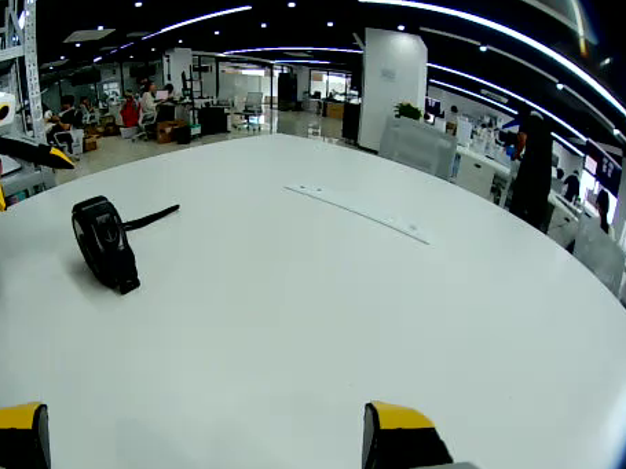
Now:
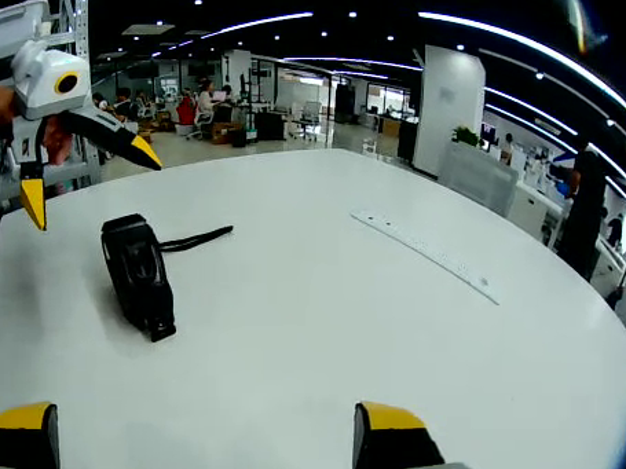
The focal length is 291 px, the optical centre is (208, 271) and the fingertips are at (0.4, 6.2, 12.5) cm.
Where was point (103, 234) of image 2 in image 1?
[74, 214]
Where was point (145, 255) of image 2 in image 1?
[110, 223]
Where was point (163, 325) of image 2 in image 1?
[130, 280]
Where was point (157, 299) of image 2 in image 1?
[122, 262]
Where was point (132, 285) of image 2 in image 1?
[102, 250]
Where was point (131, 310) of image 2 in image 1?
[102, 272]
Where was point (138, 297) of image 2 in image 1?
[106, 261]
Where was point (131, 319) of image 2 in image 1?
[103, 280]
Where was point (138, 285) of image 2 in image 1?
[106, 249]
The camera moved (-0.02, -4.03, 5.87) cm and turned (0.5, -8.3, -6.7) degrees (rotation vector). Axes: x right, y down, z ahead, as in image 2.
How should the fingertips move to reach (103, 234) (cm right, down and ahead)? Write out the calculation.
In image 1: (74, 214)
Lens distortion: too large to triangulate
Depth by eye ~ 24.5 cm
Right of the camera ~ -9.3 cm
Down from the camera ~ -3.2 cm
From the fingertips = (right, down, depth) - fingertips = (-9.3, -3.2, 24.5) - (0.4, 6.2, 12.5) = (-9.7, -9.4, 12.0) cm
Would the fingertips close on that exact spot? no
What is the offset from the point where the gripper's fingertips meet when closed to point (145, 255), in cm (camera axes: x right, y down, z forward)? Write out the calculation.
In image 1: (110, 223)
Lens distortion: small
With the camera's turn undone = (110, 223) rotated by (-0.5, 8.3, 6.7) degrees = (161, 219)
Shift in y = 219 - 255 = -36 px
Pixels from centre = 219 - 271 = -52 px
Depth = (focal length * move down - pixels from centre * move ahead) / shift = (291 * (-4.03) - (-52) * 5.87) / (-36) = (-1172.73 - (-305.24)) / (-36) = -867.49 / (-36) = 24.1 cm
Right of the camera = (x - centre x) * depth / focal length = (145 - 208) * 24.1 / 291 = -5.2 cm
Down from the camera = (y - centre y) * depth / focal length = (255 - 271) * 24.1 / 291 = -1.3 cm
From the fingertips = (right, down, depth) - fingertips = (-5.2, -1.3, 24.1) - (0.4, 6.2, 12.5) = (-5.6, -7.5, 11.6) cm
Would the fingertips close on that exact spot? no
